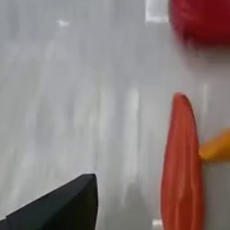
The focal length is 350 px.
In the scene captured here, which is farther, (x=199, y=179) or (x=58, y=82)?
(x=58, y=82)

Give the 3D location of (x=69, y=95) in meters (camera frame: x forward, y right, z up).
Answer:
(0.152, -0.018, 0.008)

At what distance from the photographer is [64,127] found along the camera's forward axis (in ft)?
0.488

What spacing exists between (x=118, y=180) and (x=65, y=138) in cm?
2.8

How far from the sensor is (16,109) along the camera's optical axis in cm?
15.6

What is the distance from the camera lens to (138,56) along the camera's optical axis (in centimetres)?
14.9

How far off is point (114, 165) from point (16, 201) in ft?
0.138

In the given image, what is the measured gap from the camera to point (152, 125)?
0.459 ft

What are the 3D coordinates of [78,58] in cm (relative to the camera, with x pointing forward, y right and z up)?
(15.5, -1.5, 2.4)

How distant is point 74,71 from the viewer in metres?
0.154

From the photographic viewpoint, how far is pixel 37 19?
0.540 ft

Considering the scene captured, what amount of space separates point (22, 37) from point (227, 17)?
0.090 m

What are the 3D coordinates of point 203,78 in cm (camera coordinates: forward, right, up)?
(13.9, 3.6, 1.5)

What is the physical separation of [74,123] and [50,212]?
7.0cm

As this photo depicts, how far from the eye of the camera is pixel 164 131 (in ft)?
0.453

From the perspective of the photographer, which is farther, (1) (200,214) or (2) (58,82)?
(2) (58,82)

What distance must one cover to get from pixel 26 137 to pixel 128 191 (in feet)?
0.160

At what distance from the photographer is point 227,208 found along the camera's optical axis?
0.125 m

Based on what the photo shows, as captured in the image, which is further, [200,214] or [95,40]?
[95,40]

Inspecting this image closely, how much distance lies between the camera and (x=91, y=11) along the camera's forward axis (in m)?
0.159
